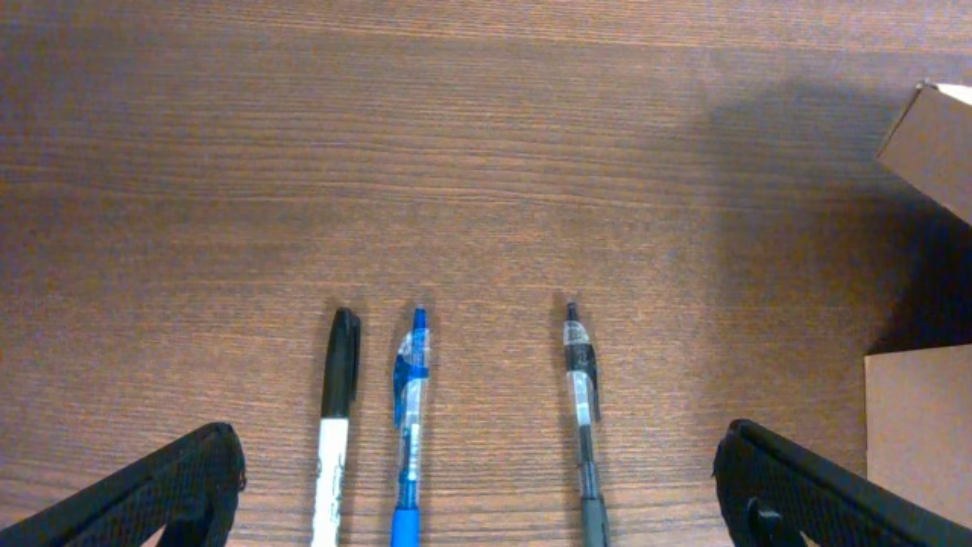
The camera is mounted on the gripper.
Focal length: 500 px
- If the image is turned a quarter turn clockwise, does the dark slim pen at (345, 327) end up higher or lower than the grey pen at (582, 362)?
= higher
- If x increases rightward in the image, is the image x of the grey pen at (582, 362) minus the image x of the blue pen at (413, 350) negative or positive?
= positive
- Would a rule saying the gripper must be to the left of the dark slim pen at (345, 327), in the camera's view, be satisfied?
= no
